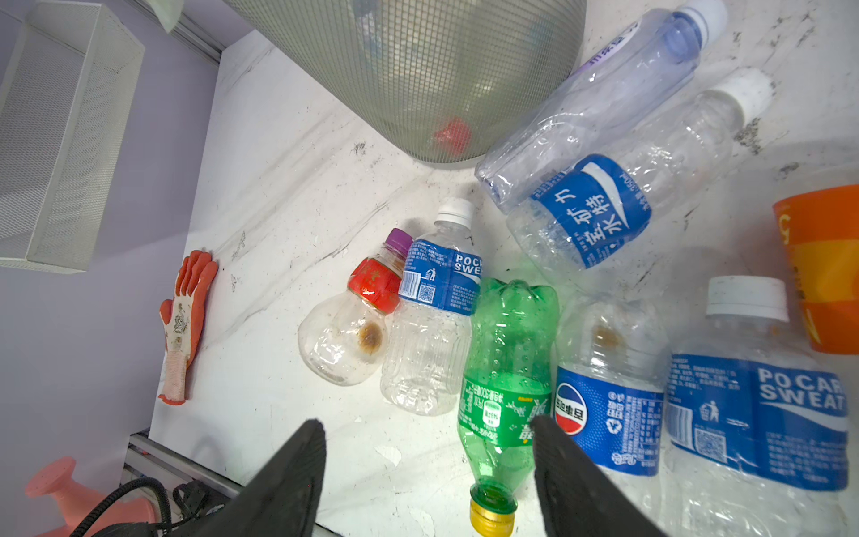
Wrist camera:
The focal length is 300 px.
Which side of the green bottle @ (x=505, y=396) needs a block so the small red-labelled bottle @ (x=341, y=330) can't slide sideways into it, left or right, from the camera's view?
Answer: left
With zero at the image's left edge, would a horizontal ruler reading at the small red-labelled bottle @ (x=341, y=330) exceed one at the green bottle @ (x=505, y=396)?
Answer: no
